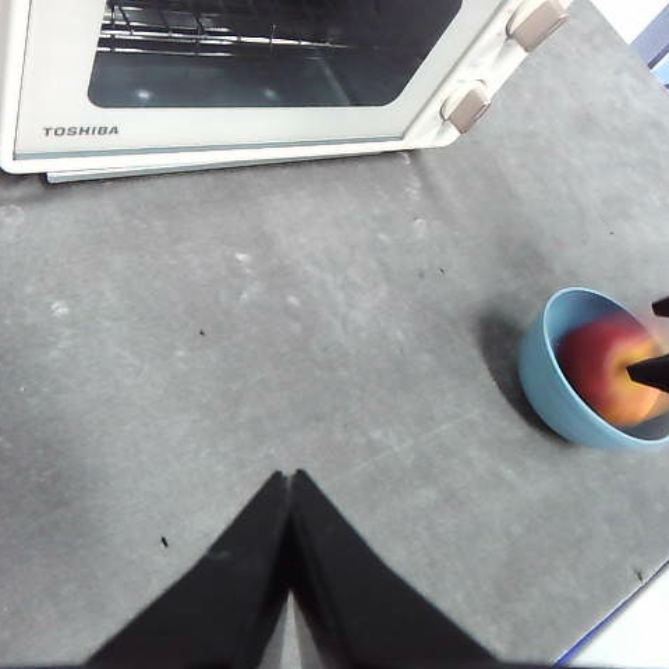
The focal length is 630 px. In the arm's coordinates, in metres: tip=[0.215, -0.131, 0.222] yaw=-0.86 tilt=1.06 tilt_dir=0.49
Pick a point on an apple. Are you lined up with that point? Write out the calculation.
Apple: pixel (594, 354)
Where the gripper would land, going straight down: below the picture
Offset right in the picture ≈ 0.292 m
Offset up in the picture ≈ 0.214 m
Picture right, in the arm's axes = (cos(yaw), sin(yaw)) = (cos(-0.86), sin(-0.86)) = (0.652, -0.758)
Picture up, in the arm's axes = (-sin(yaw), cos(yaw)) = (0.758, 0.652)
Move = offset right · picture right + offset up · picture up = 0.292 · (0.652, -0.758) + 0.214 · (0.758, 0.652) = (0.353, -0.082) m
Target = tip + move = (0.215, -0.131) + (0.353, -0.082) = (0.568, -0.213) m
Distance to move = √(0.353² + (-0.082)²) = 0.362 m
Lined up (within 0.02 m)? 0.362 ≥ 0.02, so no
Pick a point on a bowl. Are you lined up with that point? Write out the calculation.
Bowl: pixel (573, 307)
Where the gripper would land, going straight down: below the picture
Offset right in the picture ≈ 0.286 m
Offset up in the picture ≈ 0.254 m
Picture right, in the arm's axes = (cos(yaw), sin(yaw)) = (cos(-0.86), sin(-0.86)) = (0.652, -0.758)
Picture up, in the arm's axes = (-sin(yaw), cos(yaw)) = (0.758, 0.652)
Move = offset right · picture right + offset up · picture up = 0.286 · (0.652, -0.758) + 0.254 · (0.758, 0.652) = (0.379, -0.051) m
Target = tip + move = (0.215, -0.131) + (0.379, -0.051) = (0.594, -0.182) m
Distance to move = √(0.379² + (-0.051)²) = 0.382 m
Lined up (within 0.02 m)? 0.382 ≥ 0.02, so no
